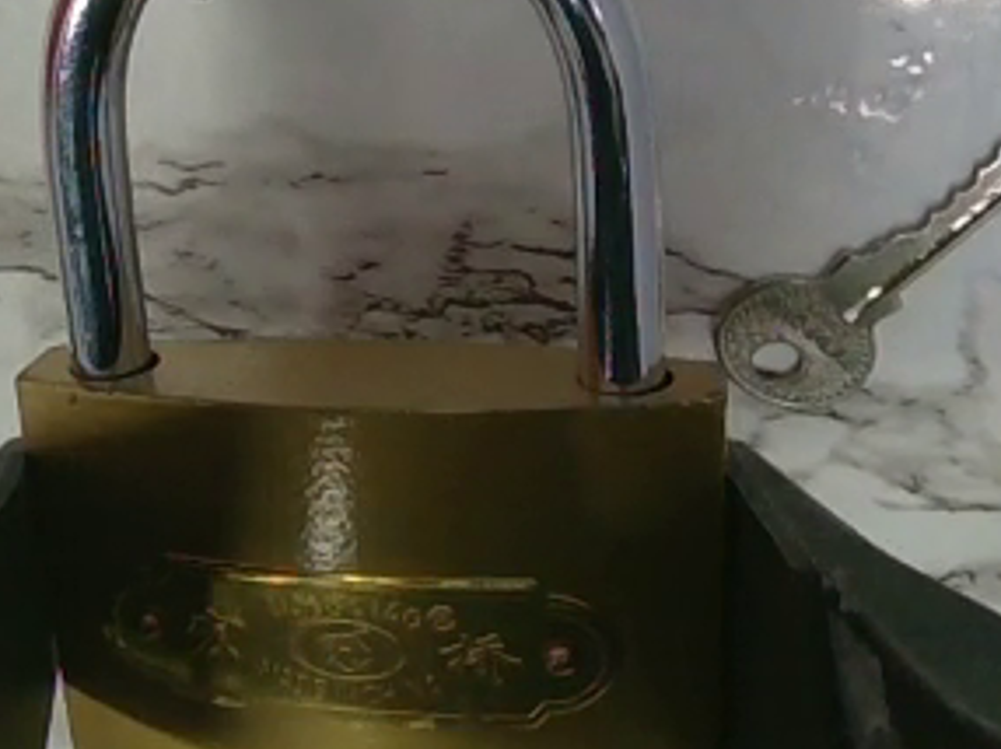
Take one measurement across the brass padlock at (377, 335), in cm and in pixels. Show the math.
Physical size ~ 5.5 cm
Endpoints: (71, 335), (663, 335)
Size in pixels = 663 - 71 = 592 px
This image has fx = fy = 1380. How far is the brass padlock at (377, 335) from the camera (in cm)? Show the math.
Distance = focal length * physical size / size in pixels = 1380 * 5.5 / 592 = 12.8 cm
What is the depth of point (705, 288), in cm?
16.2
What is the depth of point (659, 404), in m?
0.119
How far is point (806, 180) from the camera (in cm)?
15.3
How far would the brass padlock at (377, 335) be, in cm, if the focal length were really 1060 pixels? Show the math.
Distance = focal length * physical size / size in pixels = 1060 * 5.5 / 592 = 9.8 cm
